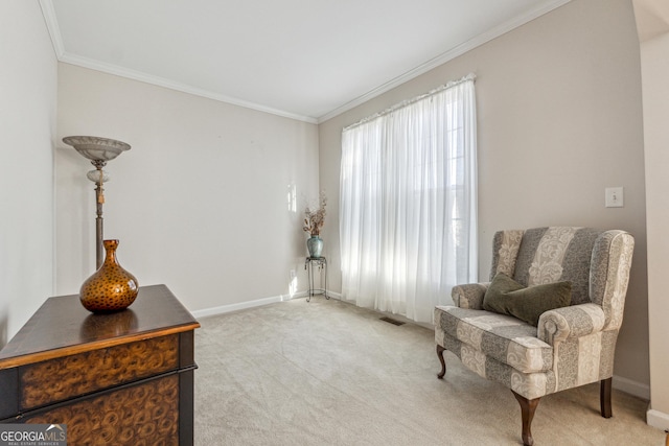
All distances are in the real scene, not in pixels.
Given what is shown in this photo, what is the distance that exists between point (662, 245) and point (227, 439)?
2468 millimetres

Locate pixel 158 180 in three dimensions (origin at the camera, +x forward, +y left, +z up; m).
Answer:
(3.47, 1.94, 0.47)

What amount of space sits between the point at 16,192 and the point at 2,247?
386mm

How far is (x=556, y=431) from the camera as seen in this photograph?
5.34 feet

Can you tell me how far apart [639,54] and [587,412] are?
2.17m

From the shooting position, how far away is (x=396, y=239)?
3508mm

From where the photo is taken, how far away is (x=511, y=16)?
2.49 metres

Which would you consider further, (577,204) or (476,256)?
(476,256)

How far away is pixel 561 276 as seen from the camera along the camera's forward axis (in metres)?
1.97

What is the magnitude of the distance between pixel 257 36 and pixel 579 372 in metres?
3.24

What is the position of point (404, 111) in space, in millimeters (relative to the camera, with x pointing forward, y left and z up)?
(3426, -755, 1214)

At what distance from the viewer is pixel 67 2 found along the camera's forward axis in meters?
2.28

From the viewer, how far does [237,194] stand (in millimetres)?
4035

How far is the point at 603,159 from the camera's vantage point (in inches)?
82.9

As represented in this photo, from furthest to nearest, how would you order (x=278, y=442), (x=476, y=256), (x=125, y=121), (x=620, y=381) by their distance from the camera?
(x=125, y=121) → (x=476, y=256) → (x=620, y=381) → (x=278, y=442)

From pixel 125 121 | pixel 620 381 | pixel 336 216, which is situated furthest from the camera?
pixel 336 216

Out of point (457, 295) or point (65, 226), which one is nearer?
point (457, 295)

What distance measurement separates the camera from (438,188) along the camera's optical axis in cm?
304

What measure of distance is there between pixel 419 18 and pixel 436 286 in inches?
91.6

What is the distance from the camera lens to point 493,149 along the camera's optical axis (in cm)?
269

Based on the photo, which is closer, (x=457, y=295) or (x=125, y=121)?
(x=457, y=295)

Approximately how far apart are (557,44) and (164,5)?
2.89 meters

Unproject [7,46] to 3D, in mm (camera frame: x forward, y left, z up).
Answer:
(1503, 1556, 841)
